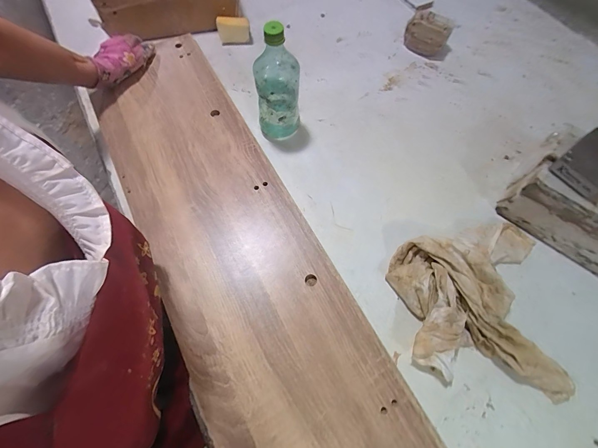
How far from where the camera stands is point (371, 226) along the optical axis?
0.53 meters

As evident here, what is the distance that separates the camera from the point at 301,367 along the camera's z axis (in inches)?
14.84

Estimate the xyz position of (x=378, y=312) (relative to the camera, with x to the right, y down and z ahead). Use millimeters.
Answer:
(126, 140, 469)

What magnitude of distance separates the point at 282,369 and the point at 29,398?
0.884 feet

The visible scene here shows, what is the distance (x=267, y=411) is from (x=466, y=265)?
34.9cm

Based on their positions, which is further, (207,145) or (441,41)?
(441,41)

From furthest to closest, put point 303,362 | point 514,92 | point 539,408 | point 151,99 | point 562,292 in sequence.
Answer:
1. point 514,92
2. point 151,99
3. point 562,292
4. point 539,408
5. point 303,362

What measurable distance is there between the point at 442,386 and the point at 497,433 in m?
0.09

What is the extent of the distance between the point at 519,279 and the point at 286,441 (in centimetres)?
44.5

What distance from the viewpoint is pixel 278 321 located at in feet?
1.31

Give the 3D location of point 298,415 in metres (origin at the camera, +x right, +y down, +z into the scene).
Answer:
(0.000, 0.230, 0.355)

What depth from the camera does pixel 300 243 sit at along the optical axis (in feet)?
1.48

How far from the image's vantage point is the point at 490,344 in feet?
1.38

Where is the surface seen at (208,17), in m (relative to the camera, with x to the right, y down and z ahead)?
(-0.217, -0.498, 0.713)

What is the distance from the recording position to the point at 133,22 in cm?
67.7

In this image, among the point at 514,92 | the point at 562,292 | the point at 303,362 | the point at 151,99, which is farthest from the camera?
the point at 514,92

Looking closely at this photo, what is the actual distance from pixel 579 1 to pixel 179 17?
0.96 metres

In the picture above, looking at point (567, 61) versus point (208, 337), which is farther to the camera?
point (567, 61)

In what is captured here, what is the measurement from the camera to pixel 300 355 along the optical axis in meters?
0.38

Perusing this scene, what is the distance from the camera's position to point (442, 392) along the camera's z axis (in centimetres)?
42.5

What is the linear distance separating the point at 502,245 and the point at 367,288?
0.25 metres

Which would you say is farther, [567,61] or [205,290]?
[567,61]

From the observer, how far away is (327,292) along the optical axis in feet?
1.38
